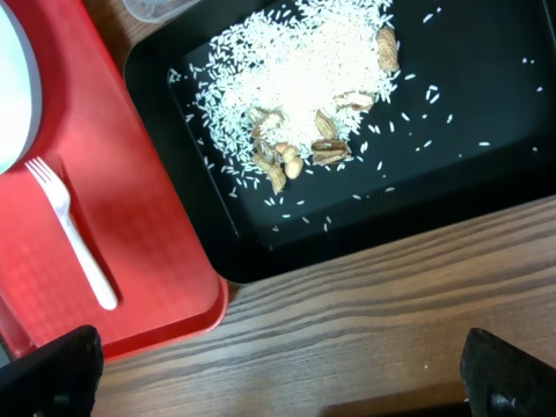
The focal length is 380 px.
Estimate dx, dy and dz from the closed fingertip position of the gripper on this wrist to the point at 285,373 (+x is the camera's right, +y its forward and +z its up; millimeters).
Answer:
(6, 252, -118)

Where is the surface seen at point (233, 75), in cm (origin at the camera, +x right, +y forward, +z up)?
(-3.3, 27.6, 9.8)

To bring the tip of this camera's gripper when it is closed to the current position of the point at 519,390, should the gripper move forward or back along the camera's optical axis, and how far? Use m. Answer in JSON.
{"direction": "back", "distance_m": 0.023}

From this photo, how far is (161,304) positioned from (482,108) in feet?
1.028

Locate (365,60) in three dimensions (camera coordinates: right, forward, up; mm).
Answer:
(58, 246, 97)

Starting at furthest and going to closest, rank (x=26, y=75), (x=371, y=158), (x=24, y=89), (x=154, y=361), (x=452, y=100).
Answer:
(x=154, y=361), (x=24, y=89), (x=26, y=75), (x=371, y=158), (x=452, y=100)

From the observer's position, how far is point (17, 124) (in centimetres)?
34.2

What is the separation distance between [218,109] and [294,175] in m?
0.077

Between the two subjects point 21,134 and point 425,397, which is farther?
point 21,134

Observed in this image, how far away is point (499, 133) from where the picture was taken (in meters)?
0.240

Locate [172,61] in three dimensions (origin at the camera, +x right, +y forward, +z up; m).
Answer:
(-0.080, 0.285, 0.111)

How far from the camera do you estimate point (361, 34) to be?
0.795 feet

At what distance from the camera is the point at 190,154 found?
29.8cm

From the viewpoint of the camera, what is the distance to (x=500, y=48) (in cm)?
22.6

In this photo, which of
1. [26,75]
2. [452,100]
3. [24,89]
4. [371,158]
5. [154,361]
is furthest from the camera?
[154,361]

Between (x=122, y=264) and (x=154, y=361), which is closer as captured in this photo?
(x=122, y=264)

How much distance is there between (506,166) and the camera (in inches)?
9.61

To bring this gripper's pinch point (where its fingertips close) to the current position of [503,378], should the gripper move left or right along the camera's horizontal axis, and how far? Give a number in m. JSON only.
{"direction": "right", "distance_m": 0.046}

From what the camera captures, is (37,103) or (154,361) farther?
(154,361)

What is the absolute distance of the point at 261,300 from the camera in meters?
0.331

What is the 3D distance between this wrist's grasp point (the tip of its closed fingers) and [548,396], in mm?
56

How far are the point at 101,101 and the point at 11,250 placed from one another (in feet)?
0.685

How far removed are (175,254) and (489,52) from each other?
0.931ft

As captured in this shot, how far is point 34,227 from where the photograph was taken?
378 millimetres

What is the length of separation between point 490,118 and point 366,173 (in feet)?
0.281

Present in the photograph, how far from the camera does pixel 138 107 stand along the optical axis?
26.9cm

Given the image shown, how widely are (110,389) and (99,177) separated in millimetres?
249
